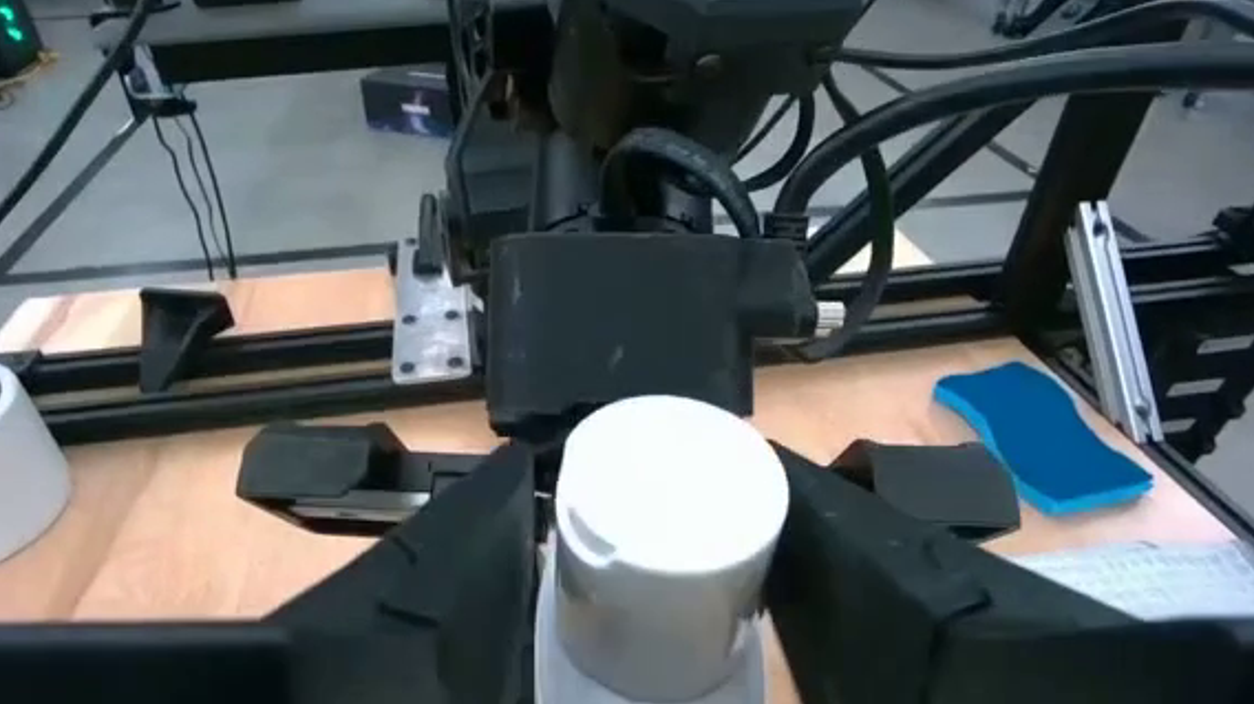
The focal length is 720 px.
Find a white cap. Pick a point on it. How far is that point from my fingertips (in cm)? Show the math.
Where the fingertips would meet: at (633, 464), depth: about 11.0 cm
White cap: at (672, 486), depth: about 8.4 cm
Ahead = object depth - fingertip depth = 8.4 - 11.0 = -2.6 cm
Right of the fingertips: about 0.2 cm
Down from the fingertips: about -0.2 cm
Total distance = sqrt(ahead^2 + right^2 + down^2) = sqrt((-2.6)^2 + 0.2^2 + (-0.2)^2) = 2.6 cm
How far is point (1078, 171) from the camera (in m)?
0.440
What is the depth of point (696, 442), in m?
0.089
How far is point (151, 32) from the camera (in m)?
0.717
